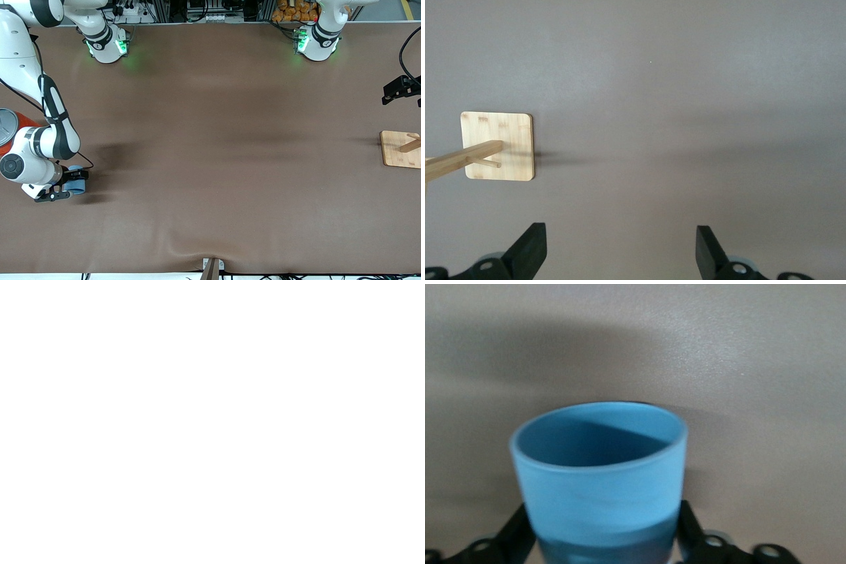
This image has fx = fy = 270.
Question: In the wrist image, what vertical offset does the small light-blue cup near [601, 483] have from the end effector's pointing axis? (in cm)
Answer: up 4.1

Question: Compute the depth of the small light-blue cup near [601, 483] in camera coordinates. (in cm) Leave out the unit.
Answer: 9.8

